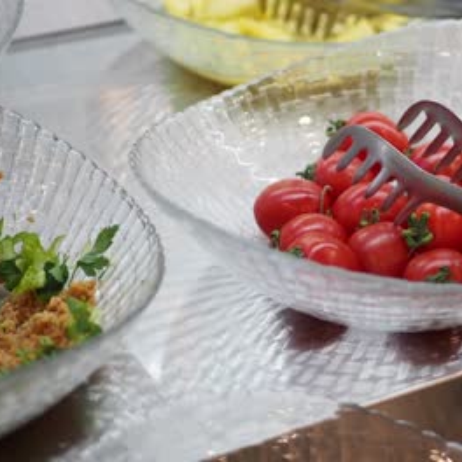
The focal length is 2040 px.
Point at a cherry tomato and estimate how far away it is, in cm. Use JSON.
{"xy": [287, 202], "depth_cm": 95.2}
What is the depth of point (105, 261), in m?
0.899
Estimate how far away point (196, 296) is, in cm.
96.1
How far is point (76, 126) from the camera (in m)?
1.089
